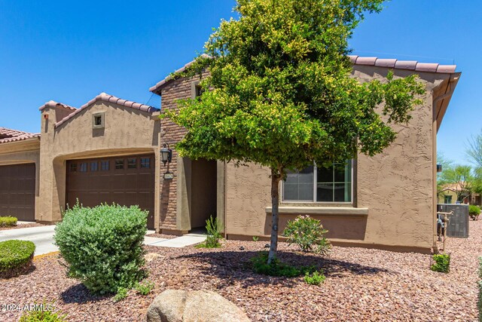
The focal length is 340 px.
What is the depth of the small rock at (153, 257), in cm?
685.9
